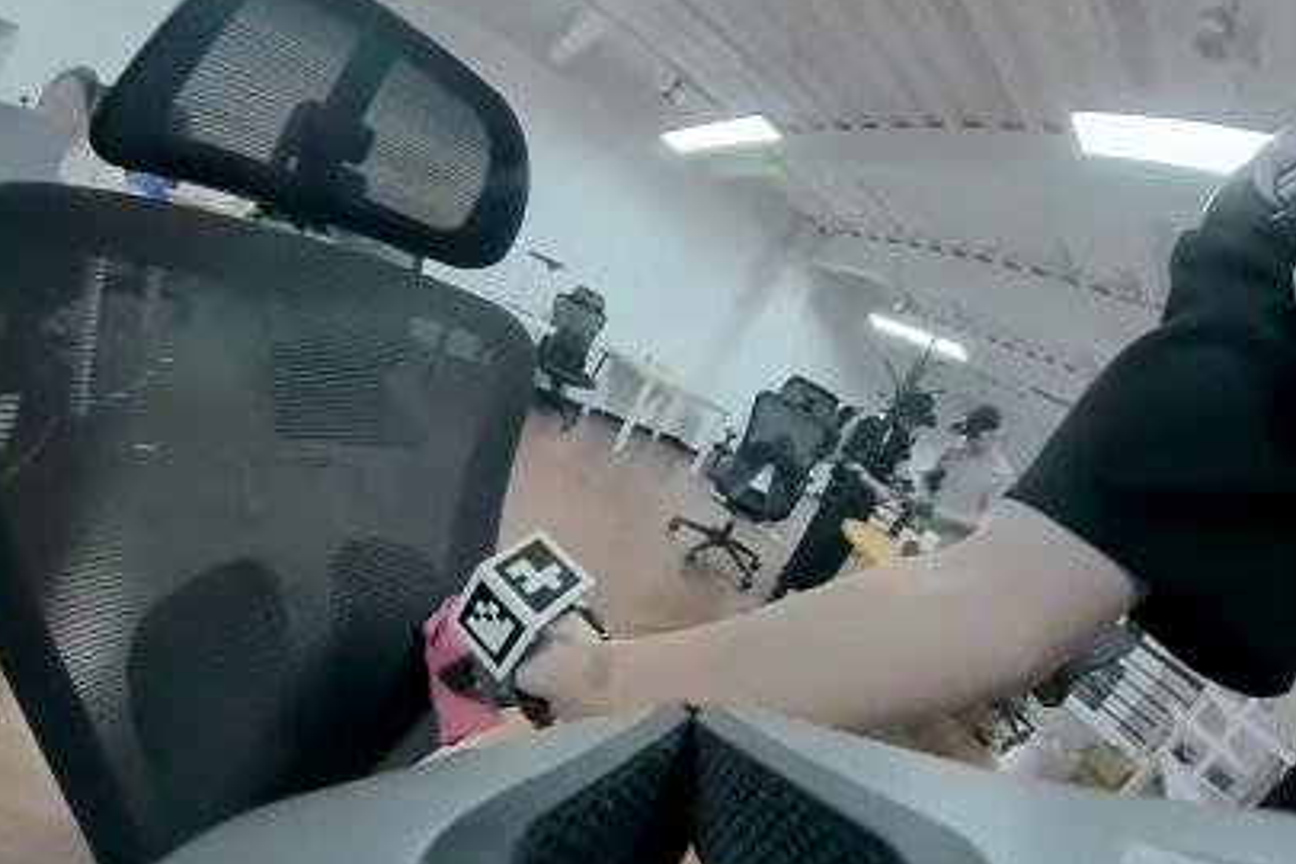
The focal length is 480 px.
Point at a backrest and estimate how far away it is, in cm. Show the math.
Pixel: (782, 440)
Edges: (749, 506), (801, 406)
Apparent size = √((801 - 749)² + (506 - 406)²) = 113 px
True size ≈ 58.5 cm
Distance = focal length · true size / apparent size = 480 · 58.5 / 113 = 248.5 cm
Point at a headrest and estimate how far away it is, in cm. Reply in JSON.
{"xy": [353, 132], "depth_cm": 25.1}
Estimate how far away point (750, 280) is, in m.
4.426
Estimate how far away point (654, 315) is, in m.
4.227
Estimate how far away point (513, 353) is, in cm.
44.3
